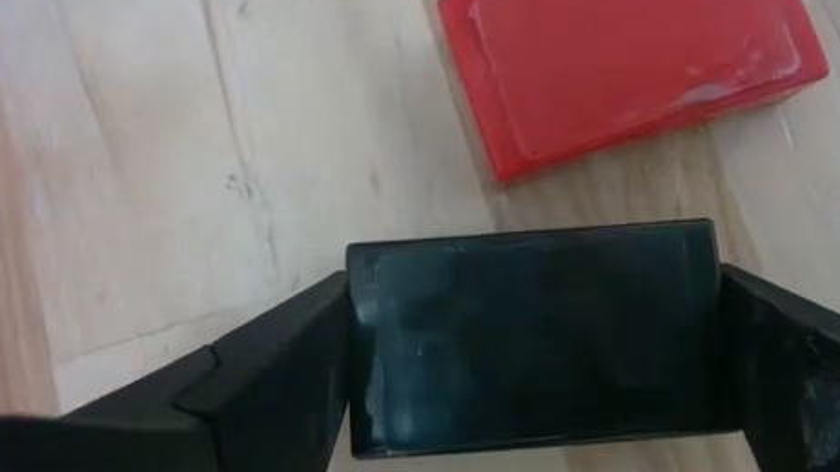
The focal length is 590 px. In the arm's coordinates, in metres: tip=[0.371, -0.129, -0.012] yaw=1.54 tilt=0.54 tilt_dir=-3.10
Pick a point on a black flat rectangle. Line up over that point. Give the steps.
Black flat rectangle: at (527, 336)
Spot straight below the gripper: (539, 296)
Offset right in the image ~ -0.003 m
Offset up in the image ~ -0.006 m
Image right, in the arm's axes = (cos(yaw), sin(yaw)) = (cos(1.54), sin(1.54)) = (0.031, 1.000)
Image up, in the arm's axes = (-sin(yaw), cos(yaw)) = (-1.000, 0.031)
Move = offset right * image right + offset up * image up = -0.003 * (0.031, 1.000) + (-0.006) * (-1.000, 0.031) = (0.006, -0.003) m
Goal = tip + move = (0.371, -0.129) + (0.006, -0.003) = (0.377, -0.132) m
Distance to move = sqrt(0.006**2 + (-0.003)**2) = 0.007 m
Lined up already (within 0.02 m)? 0.007 < 0.02, so yes
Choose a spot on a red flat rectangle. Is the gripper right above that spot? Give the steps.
Red flat rectangle: at (636, 41)
Spot straight below the gripper: (539, 296)
Offset right in the image ~ 0.017 m
Offset up in the image ~ 0.043 m
Image right, in the arm's axes = (cos(yaw), sin(yaw)) = (cos(1.54), sin(1.54)) = (0.031, 1.000)
Image up, in the arm's axes = (-sin(yaw), cos(yaw)) = (-1.000, 0.031)
Move = offset right * image right + offset up * image up = 0.017 * (0.031, 1.000) + 0.043 * (-1.000, 0.031) = (-0.042, 0.018) m
Goal = tip + move = (0.371, -0.129) + (-0.042, 0.018) = (0.329, -0.111) m
Distance to move = sqrt((-0.042)**2 + 0.018**2) = 0.046 m
Lined up (within 0.02 m)? 0.046 >= 0.02, so no
